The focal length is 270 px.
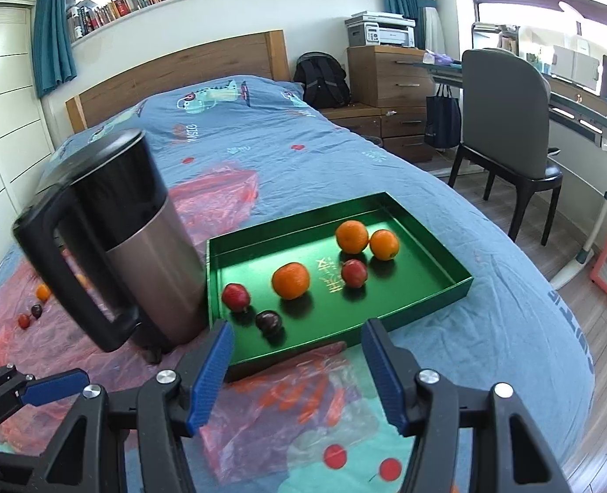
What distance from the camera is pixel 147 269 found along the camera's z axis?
228 mm

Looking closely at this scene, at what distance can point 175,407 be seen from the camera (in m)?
0.064

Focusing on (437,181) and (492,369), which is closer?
(492,369)

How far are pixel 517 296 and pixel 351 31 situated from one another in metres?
1.928

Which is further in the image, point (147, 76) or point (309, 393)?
point (147, 76)

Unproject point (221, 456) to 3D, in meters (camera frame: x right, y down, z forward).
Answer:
(-0.069, 0.181, 0.172)

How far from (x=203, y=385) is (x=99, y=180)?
0.184 meters

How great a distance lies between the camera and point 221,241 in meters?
0.397

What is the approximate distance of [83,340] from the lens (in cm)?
28.1

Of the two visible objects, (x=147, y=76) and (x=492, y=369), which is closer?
(x=492, y=369)

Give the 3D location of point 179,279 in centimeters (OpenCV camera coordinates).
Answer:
(-13.3, 3.5, 26.8)

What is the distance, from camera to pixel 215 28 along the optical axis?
1.243m

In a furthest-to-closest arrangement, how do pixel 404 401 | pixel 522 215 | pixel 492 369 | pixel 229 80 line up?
pixel 229 80, pixel 522 215, pixel 492 369, pixel 404 401

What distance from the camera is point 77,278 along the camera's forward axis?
0.149 meters

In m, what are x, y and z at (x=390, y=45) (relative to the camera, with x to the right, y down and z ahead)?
(0.562, -1.291, 1.309)

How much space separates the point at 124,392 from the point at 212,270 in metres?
0.294

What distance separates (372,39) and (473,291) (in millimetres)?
1735

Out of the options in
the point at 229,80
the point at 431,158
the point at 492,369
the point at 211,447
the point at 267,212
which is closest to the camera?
the point at 211,447

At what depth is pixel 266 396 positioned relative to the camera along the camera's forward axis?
21.8cm

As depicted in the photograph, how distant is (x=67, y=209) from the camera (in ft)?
0.471

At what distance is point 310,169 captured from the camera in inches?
24.13

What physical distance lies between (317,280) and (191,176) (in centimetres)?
52.4

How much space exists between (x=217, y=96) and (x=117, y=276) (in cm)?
123.9
